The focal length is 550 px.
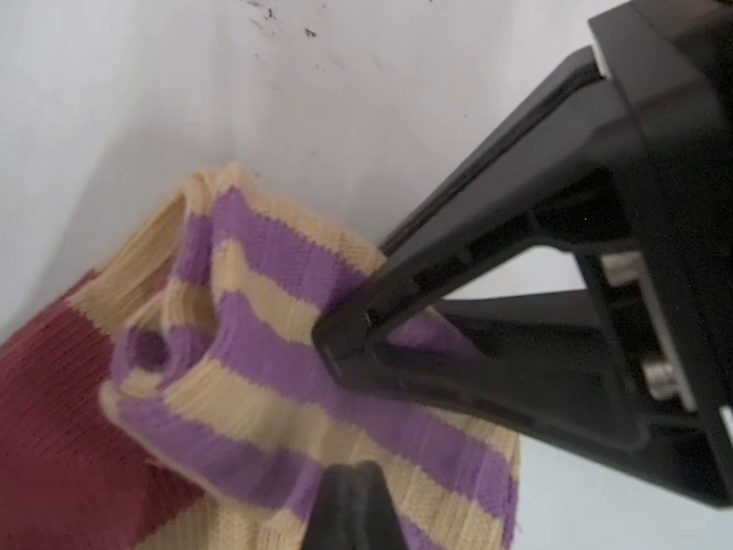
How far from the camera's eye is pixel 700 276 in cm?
7.5

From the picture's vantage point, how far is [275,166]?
14.8cm

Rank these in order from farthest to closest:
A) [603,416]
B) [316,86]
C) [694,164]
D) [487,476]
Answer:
[316,86], [487,476], [603,416], [694,164]

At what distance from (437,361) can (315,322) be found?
0.027m

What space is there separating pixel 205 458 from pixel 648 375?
0.247 ft

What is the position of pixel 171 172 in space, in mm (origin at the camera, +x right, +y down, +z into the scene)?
(-49, -25, 135)

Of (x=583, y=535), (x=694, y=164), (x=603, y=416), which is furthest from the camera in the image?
(x=583, y=535)

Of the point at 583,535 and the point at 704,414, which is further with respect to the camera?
the point at 583,535

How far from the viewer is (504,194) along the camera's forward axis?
0.086 metres

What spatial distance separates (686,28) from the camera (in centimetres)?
8.6

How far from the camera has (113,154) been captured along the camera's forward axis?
0.129 m

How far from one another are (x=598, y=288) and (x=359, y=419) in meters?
0.063

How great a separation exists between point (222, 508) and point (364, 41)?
0.125 meters

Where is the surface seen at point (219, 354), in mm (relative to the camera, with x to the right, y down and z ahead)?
(-25, 12, 95)

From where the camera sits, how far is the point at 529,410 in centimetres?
11.0

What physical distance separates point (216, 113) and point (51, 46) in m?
0.041

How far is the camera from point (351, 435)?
0.129 m

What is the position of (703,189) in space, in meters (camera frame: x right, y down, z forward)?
(0.042, -0.010, 0.069)

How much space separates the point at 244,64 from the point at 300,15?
0.025 m

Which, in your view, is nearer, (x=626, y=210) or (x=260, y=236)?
(x=626, y=210)

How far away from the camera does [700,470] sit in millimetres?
95

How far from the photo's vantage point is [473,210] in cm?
9.2

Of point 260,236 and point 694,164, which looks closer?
point 694,164
